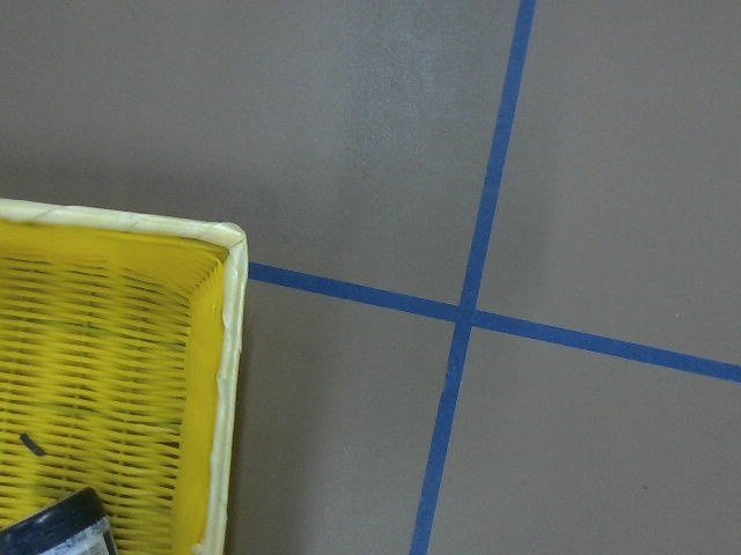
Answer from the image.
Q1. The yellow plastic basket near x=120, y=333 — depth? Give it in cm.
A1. 29.7 cm

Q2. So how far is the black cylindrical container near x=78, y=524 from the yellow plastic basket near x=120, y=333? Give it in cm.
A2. 9.7 cm

